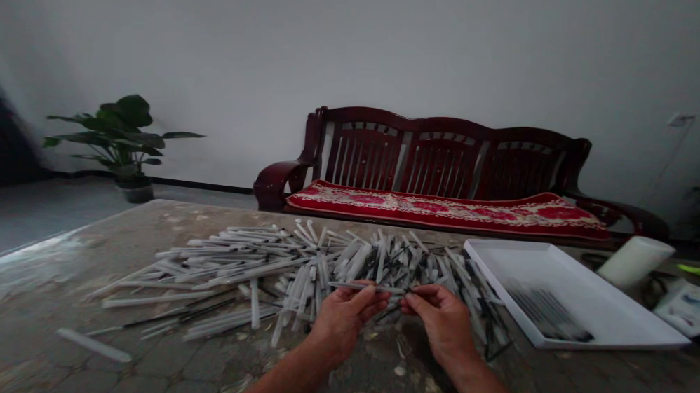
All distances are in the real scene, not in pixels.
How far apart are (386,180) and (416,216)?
531 millimetres

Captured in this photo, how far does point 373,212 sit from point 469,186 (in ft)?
2.749

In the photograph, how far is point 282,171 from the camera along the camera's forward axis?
102.4cm

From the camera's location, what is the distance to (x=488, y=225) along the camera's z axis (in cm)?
94.9

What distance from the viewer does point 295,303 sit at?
1.234 feet

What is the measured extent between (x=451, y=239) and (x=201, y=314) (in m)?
0.590

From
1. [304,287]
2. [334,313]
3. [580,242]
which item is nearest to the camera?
[334,313]

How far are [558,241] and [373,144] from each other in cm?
116.3

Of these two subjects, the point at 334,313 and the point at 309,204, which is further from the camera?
the point at 309,204

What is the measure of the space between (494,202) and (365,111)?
1151 mm

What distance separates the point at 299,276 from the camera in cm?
44.3

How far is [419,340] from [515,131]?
1.550 m

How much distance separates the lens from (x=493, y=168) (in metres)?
1.377

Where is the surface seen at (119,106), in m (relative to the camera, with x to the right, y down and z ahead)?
(-1.321, -0.698, 1.409)

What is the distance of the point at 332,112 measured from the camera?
136.0 centimetres

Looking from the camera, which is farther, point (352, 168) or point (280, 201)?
point (352, 168)

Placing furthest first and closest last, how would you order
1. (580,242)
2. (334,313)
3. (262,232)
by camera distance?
(580,242)
(262,232)
(334,313)

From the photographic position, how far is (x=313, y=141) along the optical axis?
1.403 m

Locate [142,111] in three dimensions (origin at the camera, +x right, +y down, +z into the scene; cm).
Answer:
(-121.9, -67.4, 142.9)

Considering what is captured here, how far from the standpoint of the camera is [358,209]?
1.005m

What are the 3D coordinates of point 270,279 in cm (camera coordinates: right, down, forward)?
(-14.9, 20.8, 44.7)

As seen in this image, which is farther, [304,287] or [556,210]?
[556,210]

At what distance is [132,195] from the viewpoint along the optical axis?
64.35 inches
